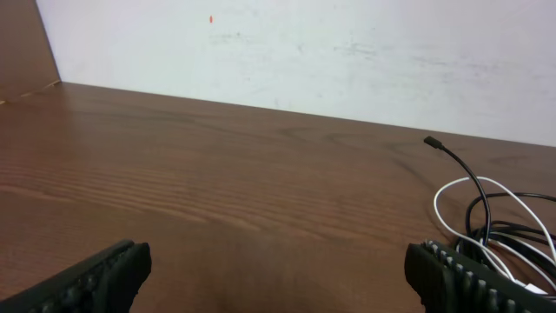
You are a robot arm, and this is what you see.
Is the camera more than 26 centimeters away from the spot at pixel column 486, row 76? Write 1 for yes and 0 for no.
1

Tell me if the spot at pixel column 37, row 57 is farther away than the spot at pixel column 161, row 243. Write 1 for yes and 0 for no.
1

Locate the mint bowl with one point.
This image doesn't seem to have a mint bowl in it.

